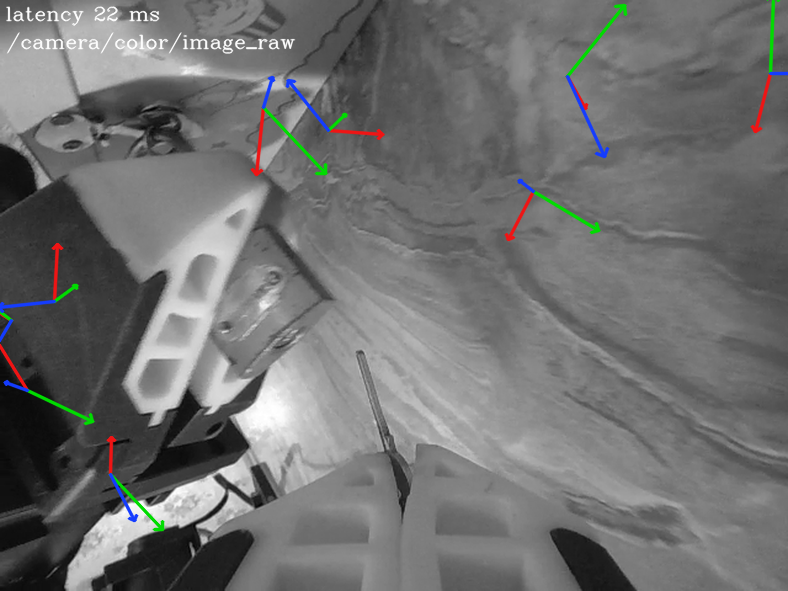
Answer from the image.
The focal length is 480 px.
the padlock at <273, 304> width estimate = 3cm
